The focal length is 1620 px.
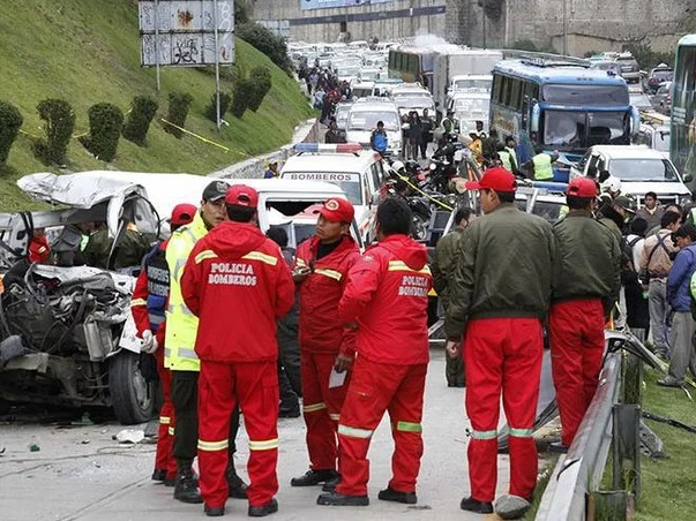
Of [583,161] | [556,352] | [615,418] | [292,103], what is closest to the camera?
[615,418]

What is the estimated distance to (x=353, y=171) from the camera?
22.8m

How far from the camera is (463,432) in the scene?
1221cm

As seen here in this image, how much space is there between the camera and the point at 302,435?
12.4m

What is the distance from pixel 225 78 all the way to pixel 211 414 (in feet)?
141

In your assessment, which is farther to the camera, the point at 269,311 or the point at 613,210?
the point at 613,210

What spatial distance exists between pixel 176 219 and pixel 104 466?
6.04 feet

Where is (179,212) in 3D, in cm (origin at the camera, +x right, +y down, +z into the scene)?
(-109, -31, 1051)

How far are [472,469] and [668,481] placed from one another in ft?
7.98

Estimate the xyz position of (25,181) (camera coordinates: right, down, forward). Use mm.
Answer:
(-3104, -762, 15742)

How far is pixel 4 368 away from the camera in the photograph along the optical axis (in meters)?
12.5

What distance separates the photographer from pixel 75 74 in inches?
1391

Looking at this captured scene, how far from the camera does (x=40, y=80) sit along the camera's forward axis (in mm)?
32733

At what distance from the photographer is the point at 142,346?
10.2 meters

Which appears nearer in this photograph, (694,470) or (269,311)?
(269,311)

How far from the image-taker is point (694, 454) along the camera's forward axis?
39.5 ft

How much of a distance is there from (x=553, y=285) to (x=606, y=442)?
157 centimetres

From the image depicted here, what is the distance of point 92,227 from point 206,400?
21.8 ft

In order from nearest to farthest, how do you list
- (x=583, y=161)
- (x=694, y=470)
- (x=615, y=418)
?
1. (x=615, y=418)
2. (x=694, y=470)
3. (x=583, y=161)

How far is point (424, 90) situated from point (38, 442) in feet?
164

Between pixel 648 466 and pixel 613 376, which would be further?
pixel 648 466

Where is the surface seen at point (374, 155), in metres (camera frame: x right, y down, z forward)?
(0.41, -1.65, 25.36)

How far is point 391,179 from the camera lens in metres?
28.2
